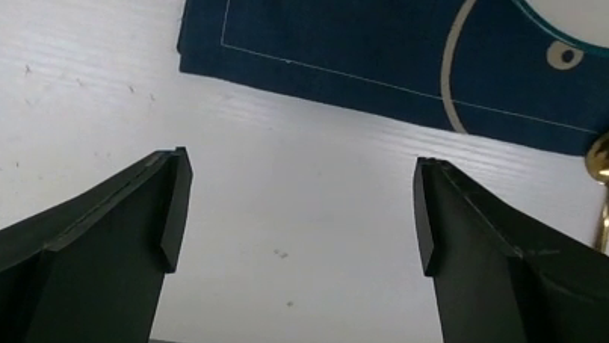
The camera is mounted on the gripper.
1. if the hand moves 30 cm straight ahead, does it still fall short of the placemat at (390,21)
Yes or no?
No
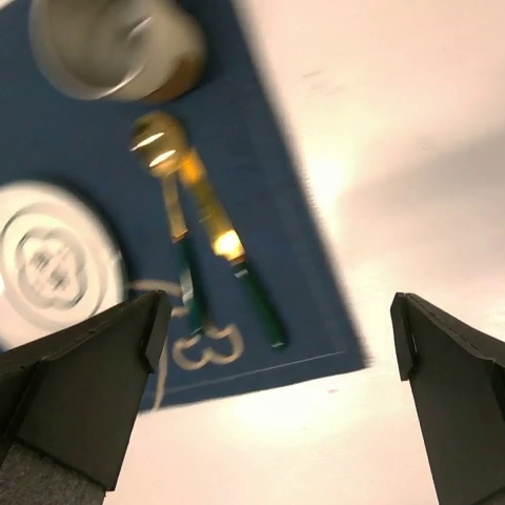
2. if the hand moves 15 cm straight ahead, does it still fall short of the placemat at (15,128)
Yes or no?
Yes
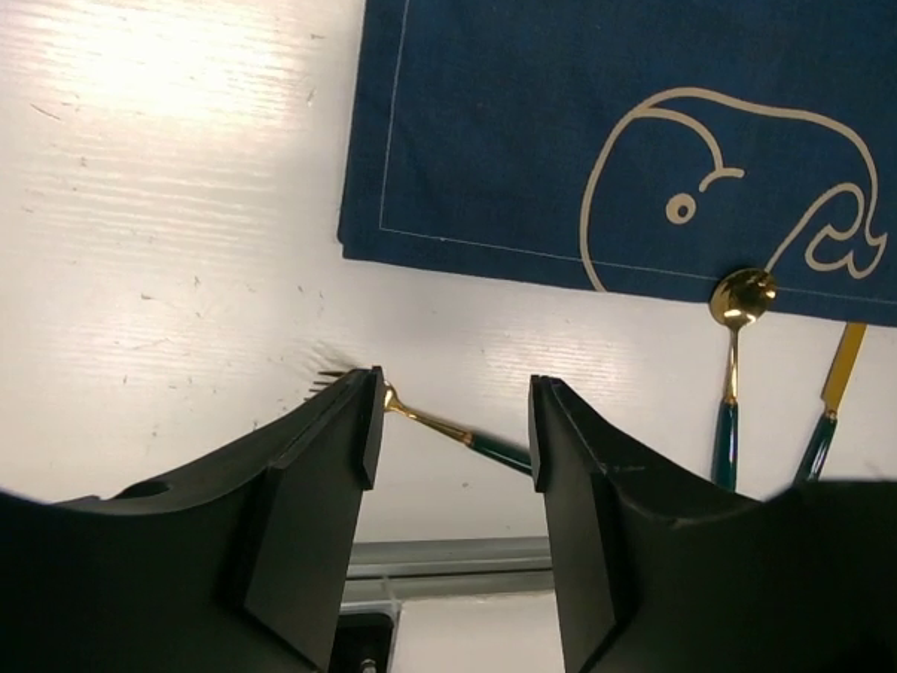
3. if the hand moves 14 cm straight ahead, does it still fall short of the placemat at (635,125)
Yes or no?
Yes
